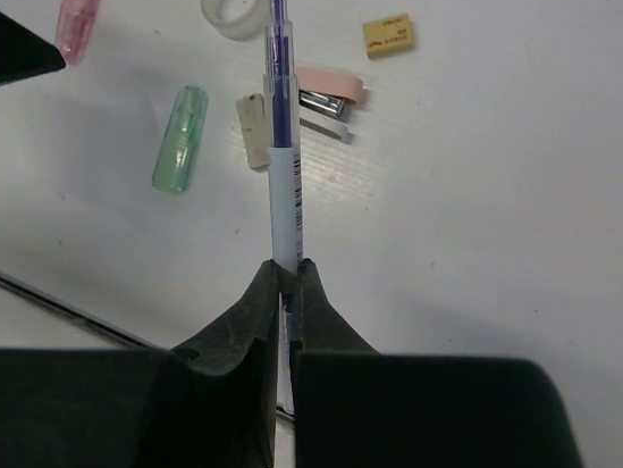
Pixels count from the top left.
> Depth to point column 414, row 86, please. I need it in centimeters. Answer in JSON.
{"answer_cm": 31.2}
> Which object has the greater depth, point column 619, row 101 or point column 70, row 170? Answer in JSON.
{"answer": "point column 70, row 170"}
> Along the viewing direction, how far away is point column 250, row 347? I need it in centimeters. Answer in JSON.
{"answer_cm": 8.0}
